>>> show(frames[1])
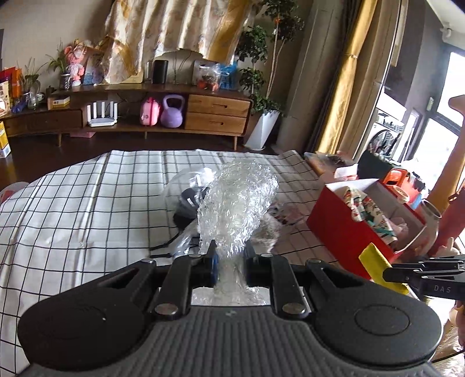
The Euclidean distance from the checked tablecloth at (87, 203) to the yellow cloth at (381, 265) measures 0.52 m.
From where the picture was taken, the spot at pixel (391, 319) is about 0.04 m away.
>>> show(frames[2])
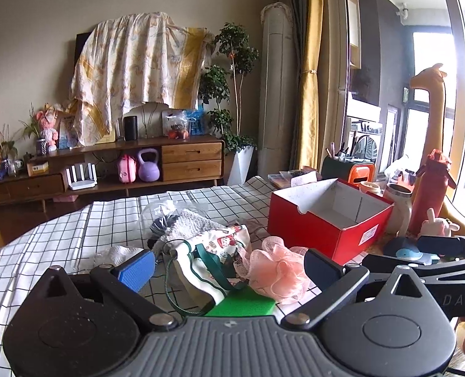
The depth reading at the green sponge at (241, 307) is 0.31 m.
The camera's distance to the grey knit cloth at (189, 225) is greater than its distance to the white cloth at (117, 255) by 0.09 m.
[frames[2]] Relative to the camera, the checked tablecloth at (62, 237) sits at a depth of 0.47 m.
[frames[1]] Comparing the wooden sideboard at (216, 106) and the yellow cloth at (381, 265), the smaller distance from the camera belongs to the yellow cloth.
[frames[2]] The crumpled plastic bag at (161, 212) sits 0.51 m from the camera.
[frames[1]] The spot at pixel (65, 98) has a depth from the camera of 1.23 m.
